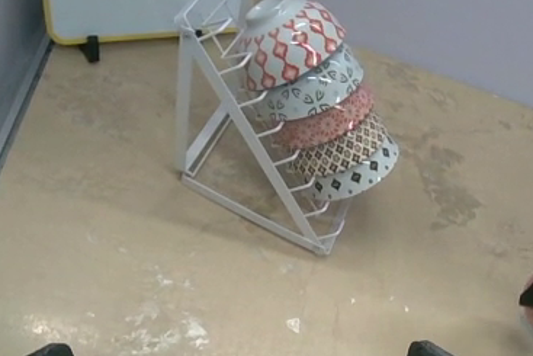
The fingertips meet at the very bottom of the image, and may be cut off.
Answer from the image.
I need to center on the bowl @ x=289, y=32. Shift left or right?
right

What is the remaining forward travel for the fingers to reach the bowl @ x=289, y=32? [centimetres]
41.7 centimeters

